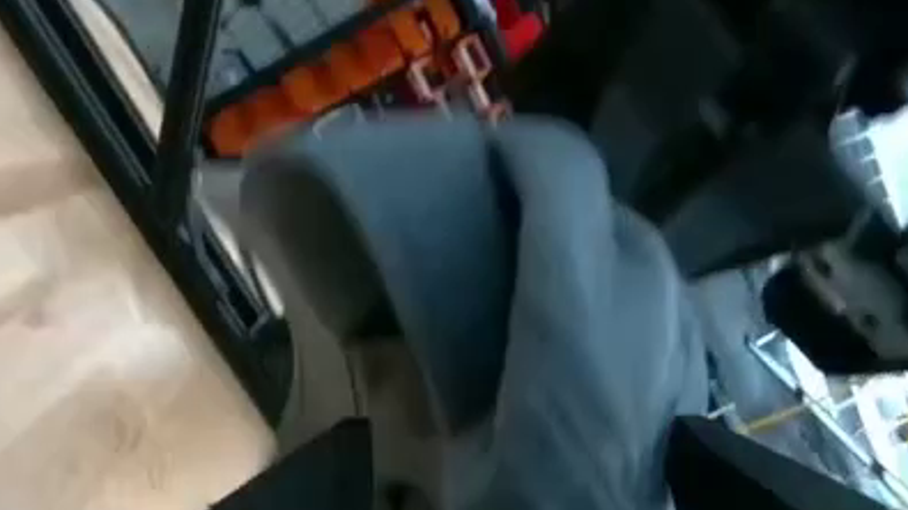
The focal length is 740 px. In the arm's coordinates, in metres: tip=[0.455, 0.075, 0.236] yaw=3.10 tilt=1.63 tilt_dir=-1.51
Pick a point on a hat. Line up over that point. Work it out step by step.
Hat: pixel (509, 442)
Spot straight below the gripper: (515, 446)
Gap right in the image ≈ -0.006 m
Gap up in the image ≈ -0.014 m
Image right, in the arm's axes = (cos(yaw), sin(yaw)) = (cos(3.10), sin(3.10)) = (-0.999, 0.042)
Image up, in the arm's axes = (-sin(yaw), cos(yaw)) = (-0.042, -0.999)
Move = gap right × image right + gap up × image up = -0.006 × (-0.999, 0.042) + (-0.014) × (-0.042, -0.999) = (0.007, 0.014) m
New position = tip + move = (0.455, 0.075) + (0.007, 0.014) = (0.462, 0.089) m
Distance to move = √(0.007² + 0.014²) = 0.016 m
Lined up to begin with (within 0.02 m)? 0.016 < 0.02, so yes
